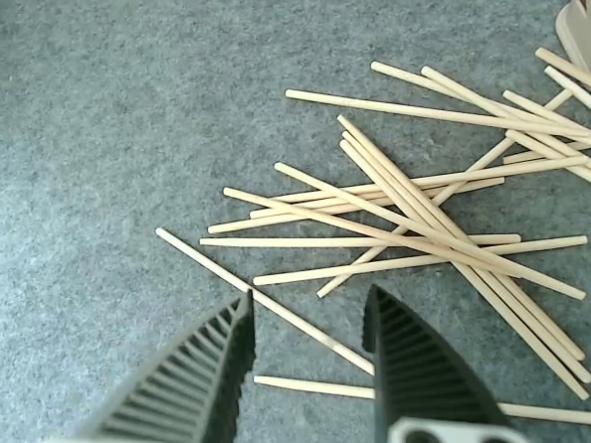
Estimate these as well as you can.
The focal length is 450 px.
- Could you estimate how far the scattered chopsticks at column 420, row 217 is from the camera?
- roughly 269 millimeters
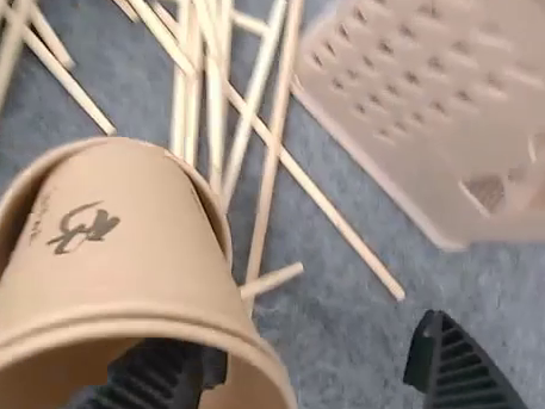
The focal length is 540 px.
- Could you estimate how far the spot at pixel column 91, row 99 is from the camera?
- roughly 257 millimeters
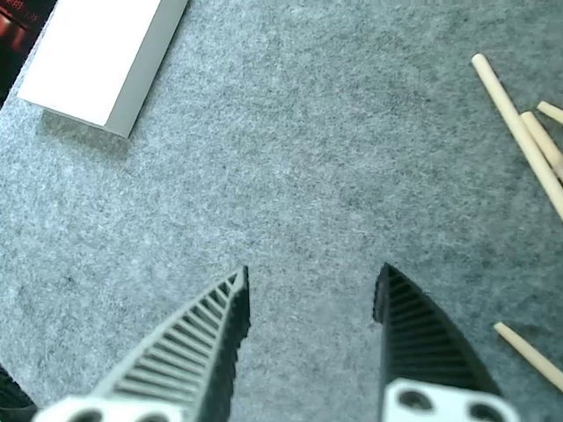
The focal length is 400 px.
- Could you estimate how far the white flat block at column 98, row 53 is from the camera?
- roughly 272 millimeters
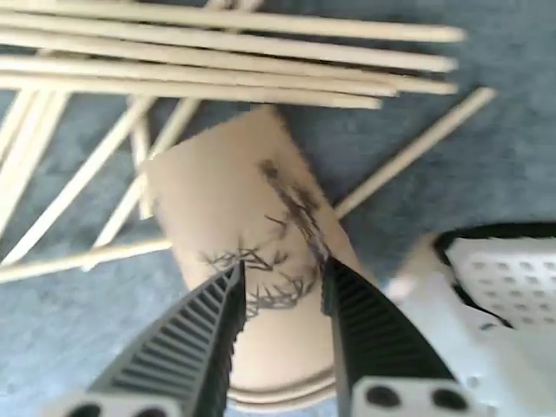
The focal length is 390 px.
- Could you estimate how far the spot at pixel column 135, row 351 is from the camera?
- roughly 90 millimeters
